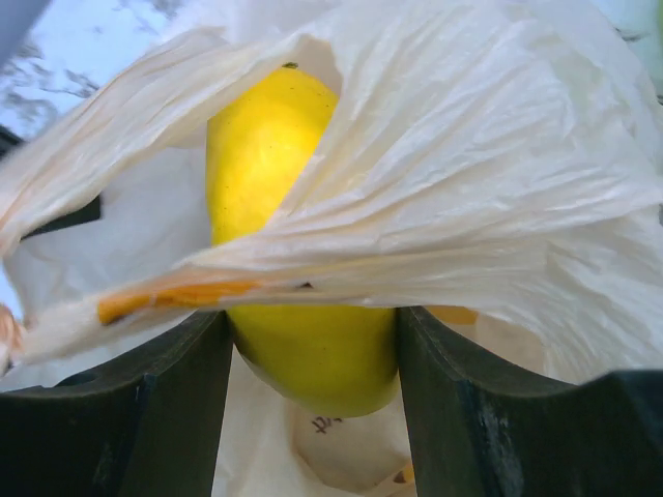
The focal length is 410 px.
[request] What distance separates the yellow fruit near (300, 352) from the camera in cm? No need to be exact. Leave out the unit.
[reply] 12
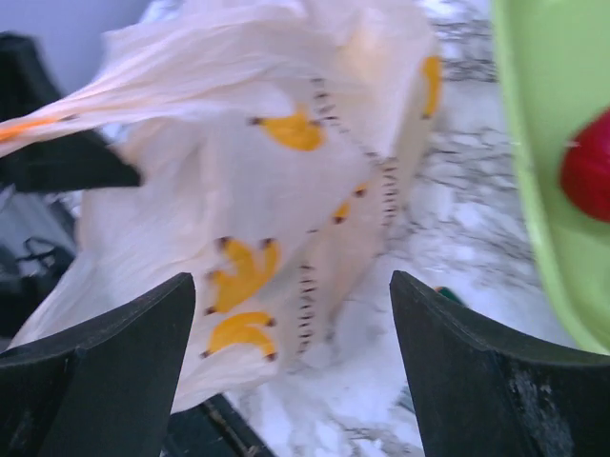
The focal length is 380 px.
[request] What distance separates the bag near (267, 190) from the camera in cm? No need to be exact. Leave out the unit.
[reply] 20
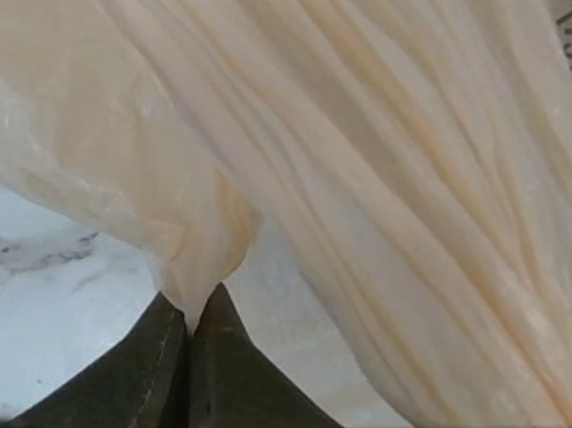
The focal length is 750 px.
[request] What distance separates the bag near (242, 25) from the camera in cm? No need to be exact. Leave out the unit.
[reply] 15
